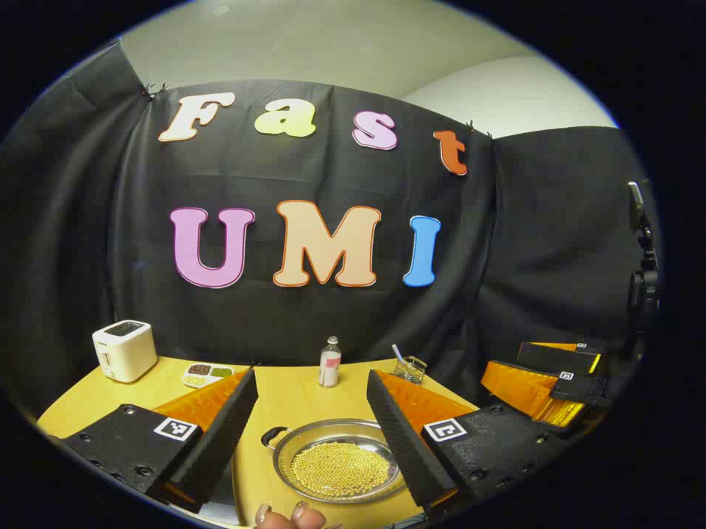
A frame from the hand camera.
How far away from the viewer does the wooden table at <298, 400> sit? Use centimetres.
51.9cm, roughly.
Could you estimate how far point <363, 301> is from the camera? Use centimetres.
Close to 80.6cm.
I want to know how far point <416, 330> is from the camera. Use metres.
It's 0.870m away.
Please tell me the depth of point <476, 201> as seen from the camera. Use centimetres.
The camera is 91.1cm from point <476, 201>.
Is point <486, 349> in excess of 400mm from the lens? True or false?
True
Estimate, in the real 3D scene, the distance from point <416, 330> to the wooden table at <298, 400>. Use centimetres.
Looks like 53.6cm.
